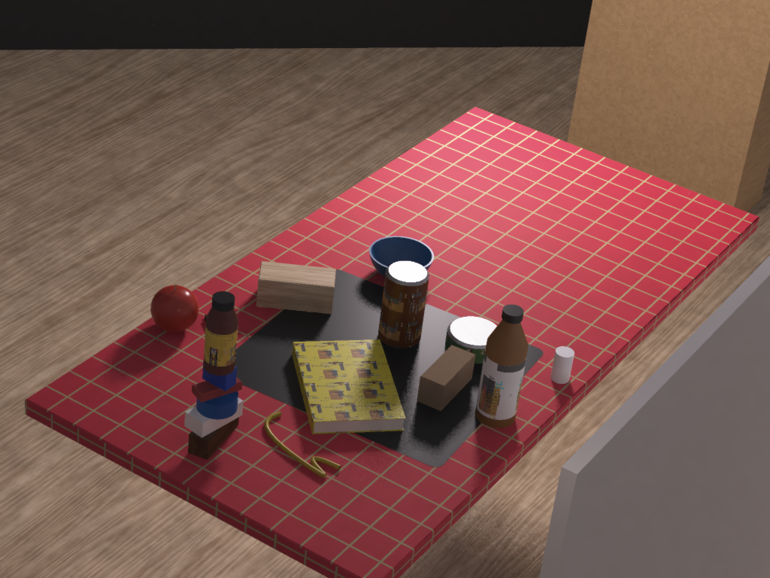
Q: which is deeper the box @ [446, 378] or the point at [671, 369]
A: Given the box @ [446, 378] and the point at [671, 369], the farther one from the lens is the box @ [446, 378].
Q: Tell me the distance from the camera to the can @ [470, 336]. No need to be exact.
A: From where the picture was taken, the can @ [470, 336] is about 267 cm away.
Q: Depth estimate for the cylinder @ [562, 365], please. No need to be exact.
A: Looking through the camera, the cylinder @ [562, 365] is about 263 cm away.
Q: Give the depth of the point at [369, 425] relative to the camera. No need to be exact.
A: By my estimate, the point at [369, 425] is 250 cm from the camera.
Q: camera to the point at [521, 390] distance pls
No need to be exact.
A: The range from the camera to the point at [521, 390] is 263 cm.
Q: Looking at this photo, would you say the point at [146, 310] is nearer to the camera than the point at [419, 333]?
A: Nope.
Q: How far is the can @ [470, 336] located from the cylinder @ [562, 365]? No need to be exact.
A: The straight-line distance between the can @ [470, 336] and the cylinder @ [562, 365] is 15 cm.
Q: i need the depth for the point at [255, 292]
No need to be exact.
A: The distance between the lens and the point at [255, 292] is 277 cm.
